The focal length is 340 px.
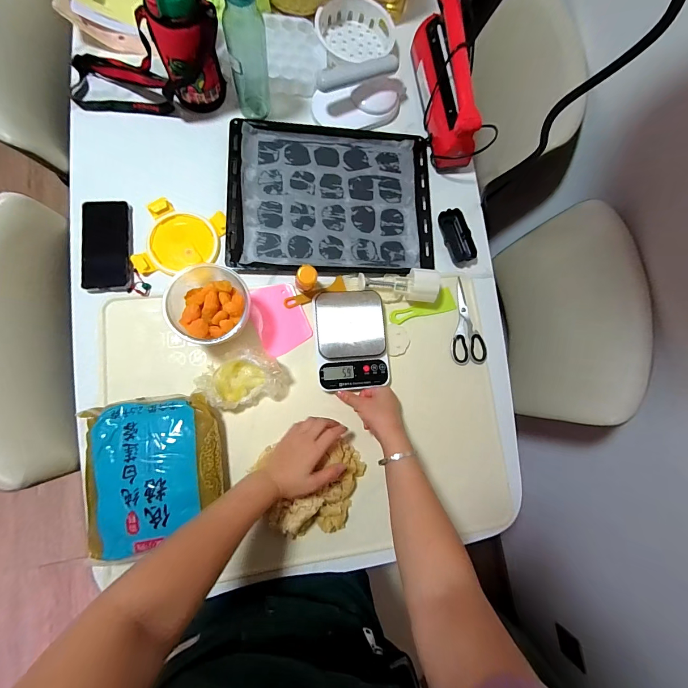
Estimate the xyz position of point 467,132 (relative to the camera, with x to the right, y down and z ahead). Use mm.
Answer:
(231, -397, 630)

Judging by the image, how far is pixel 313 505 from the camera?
53.5 cm

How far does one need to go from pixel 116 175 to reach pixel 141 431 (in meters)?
0.459

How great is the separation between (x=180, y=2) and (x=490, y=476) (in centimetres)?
92.4

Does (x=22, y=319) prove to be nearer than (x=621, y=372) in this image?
Yes

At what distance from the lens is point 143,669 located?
0.269 m

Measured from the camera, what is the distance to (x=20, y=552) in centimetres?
109.4

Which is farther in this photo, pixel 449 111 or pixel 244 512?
pixel 449 111

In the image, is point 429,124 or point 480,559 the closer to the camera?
point 429,124

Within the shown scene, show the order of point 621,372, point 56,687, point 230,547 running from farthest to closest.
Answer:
point 621,372 > point 230,547 > point 56,687

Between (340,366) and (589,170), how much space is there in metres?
0.733

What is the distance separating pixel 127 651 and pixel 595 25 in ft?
4.439

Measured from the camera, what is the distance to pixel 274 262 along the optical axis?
63.3 cm

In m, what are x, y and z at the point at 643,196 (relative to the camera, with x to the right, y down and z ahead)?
(0.615, -0.302, 0.690)

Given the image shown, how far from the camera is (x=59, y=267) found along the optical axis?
584mm

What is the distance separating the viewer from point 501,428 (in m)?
0.647

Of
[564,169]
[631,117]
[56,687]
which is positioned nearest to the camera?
[56,687]

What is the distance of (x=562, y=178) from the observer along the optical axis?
0.820m

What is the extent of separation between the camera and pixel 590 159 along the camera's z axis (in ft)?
2.496

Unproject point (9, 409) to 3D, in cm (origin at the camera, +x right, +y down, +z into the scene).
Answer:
(-51.6, 10.1, 51.9)

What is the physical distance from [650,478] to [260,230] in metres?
0.892

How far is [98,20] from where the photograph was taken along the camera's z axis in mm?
630

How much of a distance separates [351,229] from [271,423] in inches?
15.79
